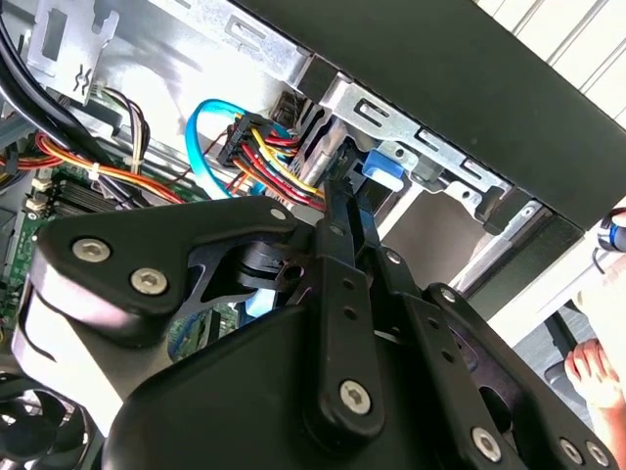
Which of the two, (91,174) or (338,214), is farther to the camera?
(91,174)

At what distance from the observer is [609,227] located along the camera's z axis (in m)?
0.349

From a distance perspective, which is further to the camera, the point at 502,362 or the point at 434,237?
the point at 434,237

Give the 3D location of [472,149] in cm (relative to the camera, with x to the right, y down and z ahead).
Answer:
(5.7, -2.9, 13.6)

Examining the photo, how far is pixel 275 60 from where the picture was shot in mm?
121

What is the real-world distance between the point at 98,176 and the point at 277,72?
138 mm

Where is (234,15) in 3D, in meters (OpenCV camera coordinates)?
(-0.023, -0.063, 0.112)

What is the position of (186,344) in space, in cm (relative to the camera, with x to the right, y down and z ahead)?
(-11.9, 10.6, 36.6)

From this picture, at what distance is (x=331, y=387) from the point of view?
6.3 centimetres

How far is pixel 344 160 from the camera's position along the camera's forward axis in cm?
16.3

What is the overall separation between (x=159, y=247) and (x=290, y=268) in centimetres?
4.1

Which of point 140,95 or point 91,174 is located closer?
point 91,174

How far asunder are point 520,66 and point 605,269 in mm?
386

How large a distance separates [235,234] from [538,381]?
0.272 feet

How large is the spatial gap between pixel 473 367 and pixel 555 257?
89 mm

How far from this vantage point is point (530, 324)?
447mm

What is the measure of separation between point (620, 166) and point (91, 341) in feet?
0.579

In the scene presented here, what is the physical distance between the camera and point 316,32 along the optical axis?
113mm

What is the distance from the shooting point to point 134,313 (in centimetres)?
6.5

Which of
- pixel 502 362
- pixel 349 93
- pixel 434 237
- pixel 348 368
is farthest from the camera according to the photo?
pixel 434 237

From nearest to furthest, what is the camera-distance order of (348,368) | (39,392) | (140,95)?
(348,368)
(140,95)
(39,392)

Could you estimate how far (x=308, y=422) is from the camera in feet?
0.204

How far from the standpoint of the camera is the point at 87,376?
2.62 inches
